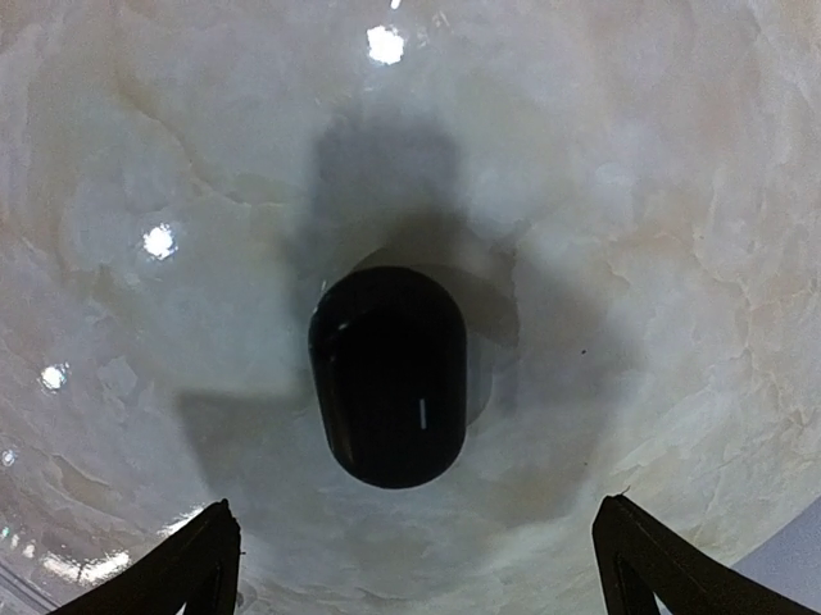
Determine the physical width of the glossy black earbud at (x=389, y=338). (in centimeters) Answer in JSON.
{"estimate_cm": 3.8}
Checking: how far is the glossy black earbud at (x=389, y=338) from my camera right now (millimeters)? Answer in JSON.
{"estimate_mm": 100}
